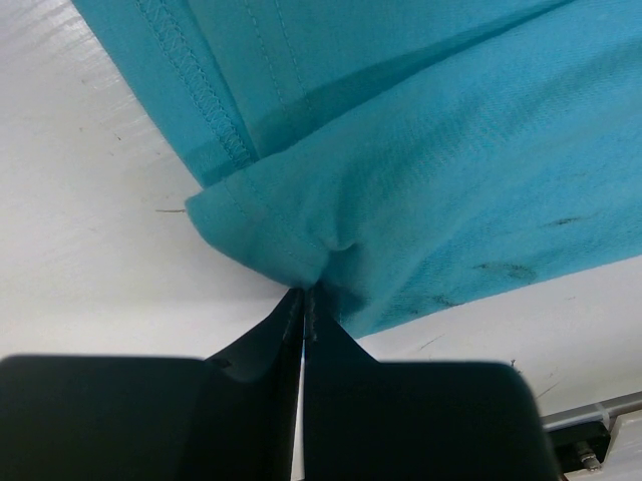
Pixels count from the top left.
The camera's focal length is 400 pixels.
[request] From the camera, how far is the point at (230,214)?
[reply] 0.115m
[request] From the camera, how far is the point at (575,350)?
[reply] 0.201m
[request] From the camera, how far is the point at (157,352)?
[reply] 0.164m
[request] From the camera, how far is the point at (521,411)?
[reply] 0.031m
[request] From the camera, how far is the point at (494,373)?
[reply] 0.033m
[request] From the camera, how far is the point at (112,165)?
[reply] 0.107m
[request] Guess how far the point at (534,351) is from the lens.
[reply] 0.198m
